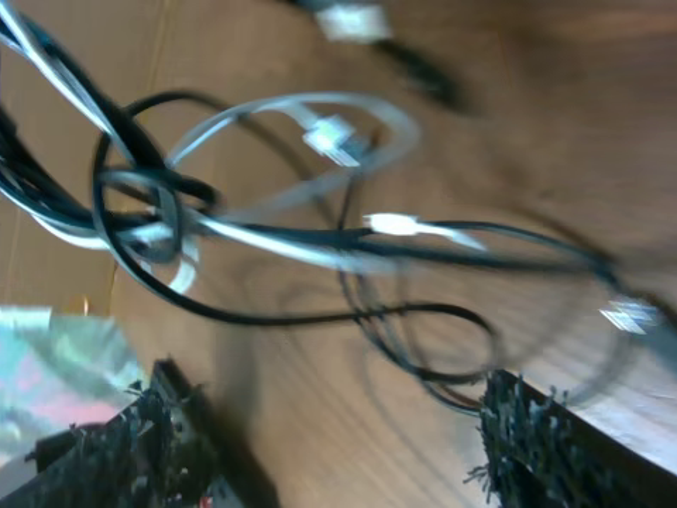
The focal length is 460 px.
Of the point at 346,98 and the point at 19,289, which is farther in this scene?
the point at 19,289

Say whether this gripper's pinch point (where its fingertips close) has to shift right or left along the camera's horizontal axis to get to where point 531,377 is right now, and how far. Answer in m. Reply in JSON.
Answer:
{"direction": "right", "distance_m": 0.104}

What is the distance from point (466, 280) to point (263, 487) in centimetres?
28.3

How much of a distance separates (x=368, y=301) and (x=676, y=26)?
0.23 metres

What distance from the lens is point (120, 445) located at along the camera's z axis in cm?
7.2

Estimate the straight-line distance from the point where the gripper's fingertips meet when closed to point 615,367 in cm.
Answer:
17.6

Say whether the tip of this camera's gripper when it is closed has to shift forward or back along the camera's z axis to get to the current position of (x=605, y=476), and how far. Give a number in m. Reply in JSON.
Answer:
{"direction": "back", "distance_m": 0.034}

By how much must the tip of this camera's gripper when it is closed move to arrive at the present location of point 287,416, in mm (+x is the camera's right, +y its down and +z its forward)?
(-40, 109, 306)

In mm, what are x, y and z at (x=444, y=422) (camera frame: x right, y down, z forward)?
(63, 101, 277)

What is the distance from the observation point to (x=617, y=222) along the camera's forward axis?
21.8 centimetres

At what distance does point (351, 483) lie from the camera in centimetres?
33.1

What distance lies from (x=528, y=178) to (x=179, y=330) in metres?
0.50

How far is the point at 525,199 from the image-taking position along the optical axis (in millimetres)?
253

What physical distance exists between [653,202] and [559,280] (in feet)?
0.17

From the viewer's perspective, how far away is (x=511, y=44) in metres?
0.27

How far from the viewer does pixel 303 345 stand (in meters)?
0.39

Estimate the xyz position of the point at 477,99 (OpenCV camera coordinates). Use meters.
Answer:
(0.085, -0.095, 0.284)

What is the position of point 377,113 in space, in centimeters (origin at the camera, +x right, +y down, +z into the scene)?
(2.9, -10.7, 35.2)

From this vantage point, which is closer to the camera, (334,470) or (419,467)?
(419,467)

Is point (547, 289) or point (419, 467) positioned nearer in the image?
point (547, 289)

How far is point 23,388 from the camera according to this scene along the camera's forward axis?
0.86 metres

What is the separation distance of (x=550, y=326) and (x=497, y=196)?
78 mm

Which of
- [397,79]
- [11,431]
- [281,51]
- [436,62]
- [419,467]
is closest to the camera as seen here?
[419,467]

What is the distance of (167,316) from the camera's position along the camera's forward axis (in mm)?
651

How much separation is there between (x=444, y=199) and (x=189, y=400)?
1.336ft

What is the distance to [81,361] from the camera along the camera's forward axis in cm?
91.4

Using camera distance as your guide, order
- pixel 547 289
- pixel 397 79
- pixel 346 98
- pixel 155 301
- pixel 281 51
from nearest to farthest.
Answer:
pixel 547 289
pixel 397 79
pixel 346 98
pixel 281 51
pixel 155 301
